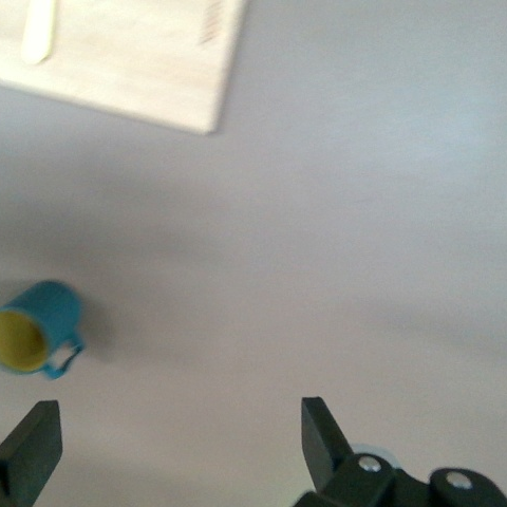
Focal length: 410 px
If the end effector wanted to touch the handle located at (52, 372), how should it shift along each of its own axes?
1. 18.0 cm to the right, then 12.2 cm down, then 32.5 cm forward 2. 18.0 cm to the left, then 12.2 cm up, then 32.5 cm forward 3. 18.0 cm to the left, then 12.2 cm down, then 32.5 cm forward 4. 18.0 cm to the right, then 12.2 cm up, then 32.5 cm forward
3
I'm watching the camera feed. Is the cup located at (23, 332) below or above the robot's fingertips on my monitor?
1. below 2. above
2
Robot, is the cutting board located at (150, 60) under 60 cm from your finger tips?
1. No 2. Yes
2
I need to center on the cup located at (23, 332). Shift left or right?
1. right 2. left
2
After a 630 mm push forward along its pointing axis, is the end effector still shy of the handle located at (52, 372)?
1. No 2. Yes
1
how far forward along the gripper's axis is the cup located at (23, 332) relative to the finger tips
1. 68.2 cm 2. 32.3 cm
2
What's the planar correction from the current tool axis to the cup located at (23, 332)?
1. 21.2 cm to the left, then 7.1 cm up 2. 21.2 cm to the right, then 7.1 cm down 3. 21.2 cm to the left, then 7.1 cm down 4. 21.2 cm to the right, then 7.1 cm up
3
